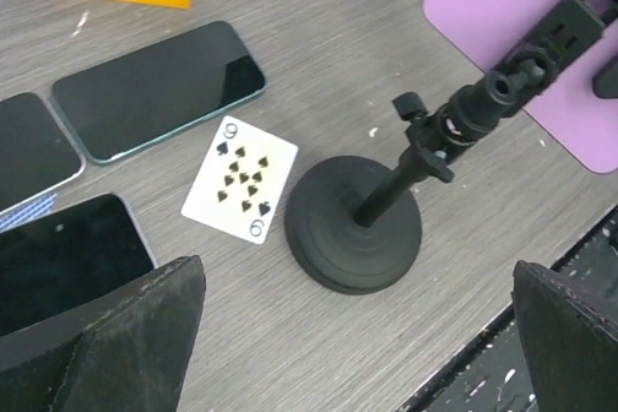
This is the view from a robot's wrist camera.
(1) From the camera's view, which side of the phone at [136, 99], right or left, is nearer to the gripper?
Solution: right
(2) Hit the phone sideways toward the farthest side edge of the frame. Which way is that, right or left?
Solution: right
